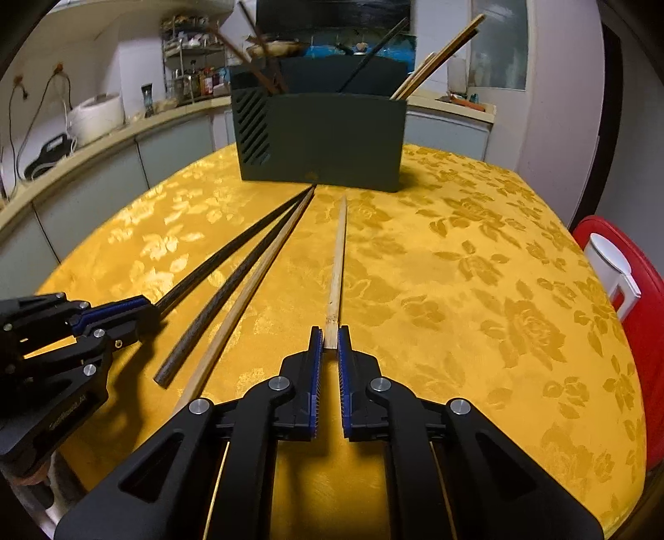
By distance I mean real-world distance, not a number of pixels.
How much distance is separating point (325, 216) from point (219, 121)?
1074 millimetres

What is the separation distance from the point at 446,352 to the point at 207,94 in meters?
1.593

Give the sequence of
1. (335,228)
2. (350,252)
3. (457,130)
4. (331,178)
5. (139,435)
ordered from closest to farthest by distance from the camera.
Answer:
(139,435) → (350,252) → (335,228) → (331,178) → (457,130)

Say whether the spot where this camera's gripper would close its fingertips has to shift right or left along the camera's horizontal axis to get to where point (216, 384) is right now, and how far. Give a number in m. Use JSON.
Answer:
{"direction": "left", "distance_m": 0.061}

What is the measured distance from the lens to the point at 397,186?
0.288m

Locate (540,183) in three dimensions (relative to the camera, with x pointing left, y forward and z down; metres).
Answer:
(-0.669, 0.565, -0.282)

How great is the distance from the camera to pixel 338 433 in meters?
0.102

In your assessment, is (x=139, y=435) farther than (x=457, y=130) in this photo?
No

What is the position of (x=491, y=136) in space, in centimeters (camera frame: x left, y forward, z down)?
(-61.7, 72.9, -51.8)

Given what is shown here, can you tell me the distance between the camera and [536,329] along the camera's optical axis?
13.9cm

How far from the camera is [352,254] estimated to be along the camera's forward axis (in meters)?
0.200

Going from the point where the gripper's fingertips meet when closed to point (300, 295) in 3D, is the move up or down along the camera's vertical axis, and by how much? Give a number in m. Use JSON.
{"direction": "up", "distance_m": 0.022}

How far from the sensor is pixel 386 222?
23.8cm

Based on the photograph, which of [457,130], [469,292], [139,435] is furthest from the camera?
[457,130]

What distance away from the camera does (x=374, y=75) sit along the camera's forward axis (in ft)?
0.756

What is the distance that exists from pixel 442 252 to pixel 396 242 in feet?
0.136

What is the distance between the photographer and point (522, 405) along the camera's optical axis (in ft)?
0.330

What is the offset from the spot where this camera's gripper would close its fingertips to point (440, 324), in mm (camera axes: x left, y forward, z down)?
(-69, 19, -4)

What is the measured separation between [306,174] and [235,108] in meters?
0.128

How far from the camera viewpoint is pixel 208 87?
1039 mm

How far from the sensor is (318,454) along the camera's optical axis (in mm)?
94

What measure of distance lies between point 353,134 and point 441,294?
194 mm

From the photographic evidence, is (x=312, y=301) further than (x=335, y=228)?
No

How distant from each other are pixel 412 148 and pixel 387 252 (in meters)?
0.388

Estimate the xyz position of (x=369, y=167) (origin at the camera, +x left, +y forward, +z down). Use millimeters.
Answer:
(-45, 275, -121)

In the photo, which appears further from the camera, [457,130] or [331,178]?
[457,130]

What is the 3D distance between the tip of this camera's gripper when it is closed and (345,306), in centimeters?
3.6
